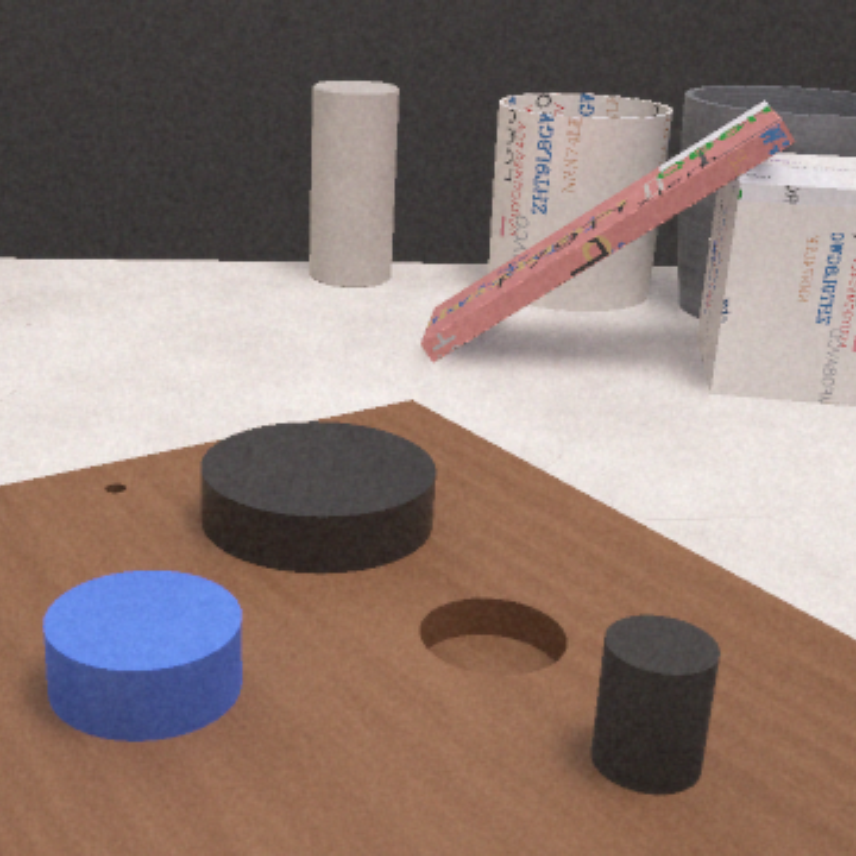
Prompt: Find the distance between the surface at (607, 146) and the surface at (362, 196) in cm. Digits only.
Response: 9

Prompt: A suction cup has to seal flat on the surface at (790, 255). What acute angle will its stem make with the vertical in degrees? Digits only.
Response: 90

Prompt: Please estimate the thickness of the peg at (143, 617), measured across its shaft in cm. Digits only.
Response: 3

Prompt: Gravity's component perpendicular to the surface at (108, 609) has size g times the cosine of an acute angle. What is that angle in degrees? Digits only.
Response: 0

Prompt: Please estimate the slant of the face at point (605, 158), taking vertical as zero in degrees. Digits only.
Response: 0

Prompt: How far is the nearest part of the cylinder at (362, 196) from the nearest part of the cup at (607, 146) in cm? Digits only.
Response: 4

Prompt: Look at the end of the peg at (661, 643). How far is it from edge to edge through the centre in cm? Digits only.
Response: 2

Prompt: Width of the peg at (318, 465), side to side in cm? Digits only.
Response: 5

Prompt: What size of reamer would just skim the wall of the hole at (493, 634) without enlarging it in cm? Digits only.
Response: 3

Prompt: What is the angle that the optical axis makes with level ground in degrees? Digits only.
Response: 22

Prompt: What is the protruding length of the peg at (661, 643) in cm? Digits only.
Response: 2

